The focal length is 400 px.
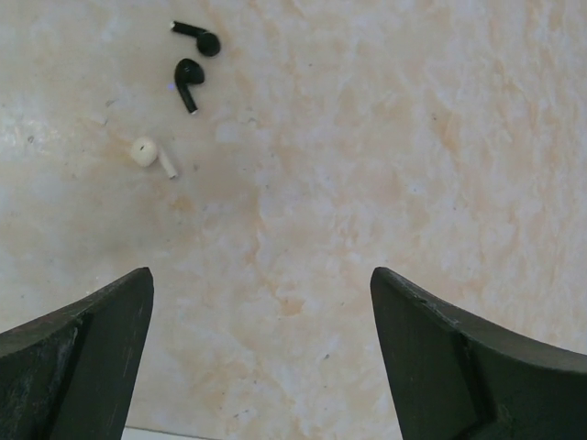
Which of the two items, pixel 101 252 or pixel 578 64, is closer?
pixel 101 252

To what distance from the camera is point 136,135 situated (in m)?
0.230

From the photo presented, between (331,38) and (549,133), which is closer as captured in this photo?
(331,38)

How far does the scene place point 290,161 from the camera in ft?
0.931

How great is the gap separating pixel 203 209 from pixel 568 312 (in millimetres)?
481

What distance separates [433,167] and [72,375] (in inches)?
13.02

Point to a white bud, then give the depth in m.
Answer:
(151, 154), 0.234 m

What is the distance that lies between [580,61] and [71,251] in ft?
1.755

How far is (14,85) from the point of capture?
0.197 m

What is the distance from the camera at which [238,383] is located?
282 millimetres

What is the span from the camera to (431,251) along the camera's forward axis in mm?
367

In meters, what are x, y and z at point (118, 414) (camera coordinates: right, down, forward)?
(-0.051, 0.057, 0.111)

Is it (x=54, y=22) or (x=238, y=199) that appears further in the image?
(x=238, y=199)

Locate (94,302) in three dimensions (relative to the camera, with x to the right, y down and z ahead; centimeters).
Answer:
(-5.3, 2.2, 10.2)

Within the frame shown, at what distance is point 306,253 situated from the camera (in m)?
0.299

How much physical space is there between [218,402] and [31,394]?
0.750ft

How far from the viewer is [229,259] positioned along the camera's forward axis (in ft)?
0.881

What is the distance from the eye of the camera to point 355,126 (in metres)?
0.308
